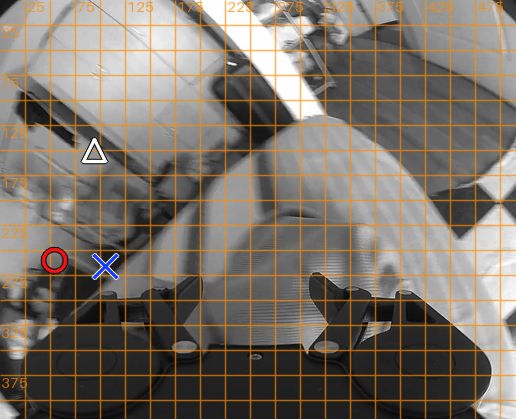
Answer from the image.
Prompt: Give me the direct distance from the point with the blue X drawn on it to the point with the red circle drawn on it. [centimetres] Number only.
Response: 50

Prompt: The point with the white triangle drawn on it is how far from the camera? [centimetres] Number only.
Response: 161

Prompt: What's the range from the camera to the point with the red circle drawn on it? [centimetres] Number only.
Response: 151

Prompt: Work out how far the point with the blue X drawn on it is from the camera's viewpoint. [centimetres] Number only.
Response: 181

